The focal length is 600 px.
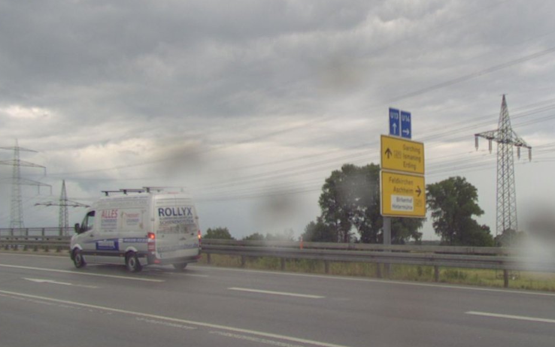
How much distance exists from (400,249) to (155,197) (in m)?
7.63

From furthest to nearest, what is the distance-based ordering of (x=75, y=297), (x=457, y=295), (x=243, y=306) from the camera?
(x=75, y=297) > (x=457, y=295) > (x=243, y=306)

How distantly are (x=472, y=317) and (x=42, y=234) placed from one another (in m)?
30.9

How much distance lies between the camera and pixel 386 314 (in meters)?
9.88

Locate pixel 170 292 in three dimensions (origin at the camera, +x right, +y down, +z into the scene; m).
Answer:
(-2.51, 2.73, 14.20)

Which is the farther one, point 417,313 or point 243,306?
point 243,306

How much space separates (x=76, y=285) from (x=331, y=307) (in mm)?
8662

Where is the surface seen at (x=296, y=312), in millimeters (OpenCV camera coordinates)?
(343, 2368, 10335)

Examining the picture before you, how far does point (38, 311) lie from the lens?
11.6 m

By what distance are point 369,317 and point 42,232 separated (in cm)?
2993

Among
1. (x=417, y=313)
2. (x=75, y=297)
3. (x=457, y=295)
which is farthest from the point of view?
(x=75, y=297)

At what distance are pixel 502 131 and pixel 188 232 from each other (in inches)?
2656

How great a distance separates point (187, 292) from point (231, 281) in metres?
2.24

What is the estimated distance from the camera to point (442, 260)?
15.2 meters

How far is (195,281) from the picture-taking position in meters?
16.7

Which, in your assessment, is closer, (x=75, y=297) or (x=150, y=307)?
(x=150, y=307)

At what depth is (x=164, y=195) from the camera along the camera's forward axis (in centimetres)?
1839

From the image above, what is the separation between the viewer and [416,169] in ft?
65.0

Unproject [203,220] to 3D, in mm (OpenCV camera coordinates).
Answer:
(-2191, 1370, 18151)

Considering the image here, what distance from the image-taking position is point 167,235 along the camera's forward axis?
18.0 metres

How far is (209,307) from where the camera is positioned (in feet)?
37.0

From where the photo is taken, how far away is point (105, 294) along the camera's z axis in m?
13.8
